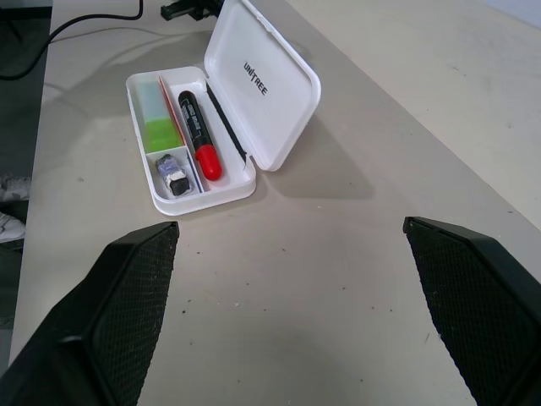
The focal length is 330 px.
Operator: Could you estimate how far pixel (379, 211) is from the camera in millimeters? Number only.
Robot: 282
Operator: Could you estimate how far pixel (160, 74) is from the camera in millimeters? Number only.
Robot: 373
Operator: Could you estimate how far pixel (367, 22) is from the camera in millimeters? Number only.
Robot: 563
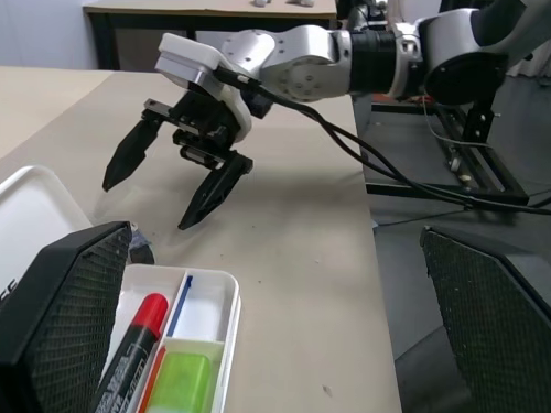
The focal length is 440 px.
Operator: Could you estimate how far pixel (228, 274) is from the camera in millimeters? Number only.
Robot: 286
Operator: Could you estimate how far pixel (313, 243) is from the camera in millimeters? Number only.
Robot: 334
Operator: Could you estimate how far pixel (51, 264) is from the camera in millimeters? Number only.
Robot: 70
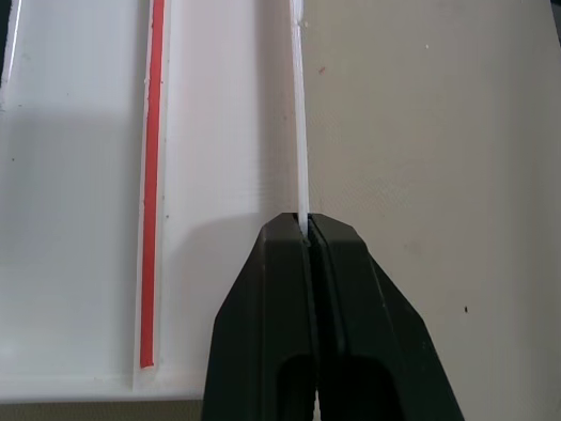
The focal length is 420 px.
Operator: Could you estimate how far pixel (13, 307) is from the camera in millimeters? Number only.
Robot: 104
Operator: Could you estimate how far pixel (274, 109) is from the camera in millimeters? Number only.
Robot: 122
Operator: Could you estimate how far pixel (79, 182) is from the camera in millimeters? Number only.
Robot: 111
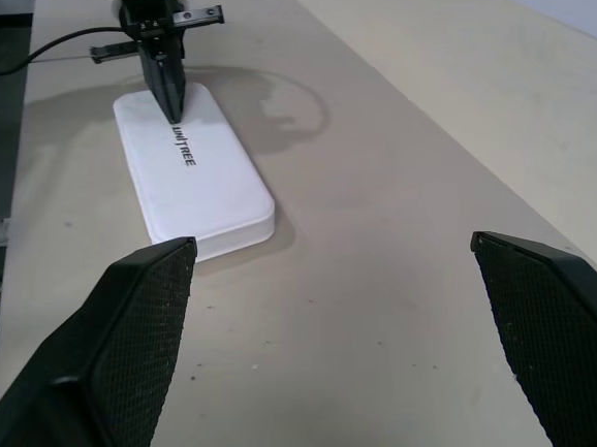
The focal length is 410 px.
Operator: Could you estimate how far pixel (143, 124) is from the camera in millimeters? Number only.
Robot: 350
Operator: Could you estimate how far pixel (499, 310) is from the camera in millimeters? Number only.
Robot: 89
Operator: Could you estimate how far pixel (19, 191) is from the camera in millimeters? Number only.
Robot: 317
